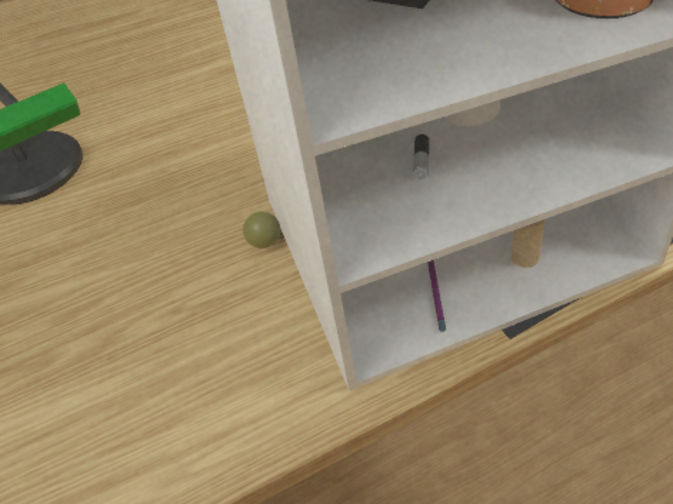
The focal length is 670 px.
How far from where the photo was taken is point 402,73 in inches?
18.98

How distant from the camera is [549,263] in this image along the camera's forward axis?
71.6cm

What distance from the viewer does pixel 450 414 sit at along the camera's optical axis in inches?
62.91

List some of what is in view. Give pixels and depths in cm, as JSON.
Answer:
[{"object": "battery", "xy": [420, 156], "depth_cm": 61.7}]

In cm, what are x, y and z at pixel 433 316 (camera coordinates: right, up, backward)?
(10.0, -6.6, -69.0)

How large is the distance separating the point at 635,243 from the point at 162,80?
740 millimetres

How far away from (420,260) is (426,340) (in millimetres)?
142

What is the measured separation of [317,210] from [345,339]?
159 millimetres

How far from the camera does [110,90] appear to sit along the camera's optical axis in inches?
41.80

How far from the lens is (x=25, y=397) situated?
70.3 cm

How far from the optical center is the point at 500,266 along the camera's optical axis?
2.370 ft

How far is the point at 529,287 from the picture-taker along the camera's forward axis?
0.70m

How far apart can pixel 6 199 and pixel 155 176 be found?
0.585ft

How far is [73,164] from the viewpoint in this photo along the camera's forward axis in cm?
92.2

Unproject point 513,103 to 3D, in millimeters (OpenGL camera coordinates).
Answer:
(184, 154, -678)
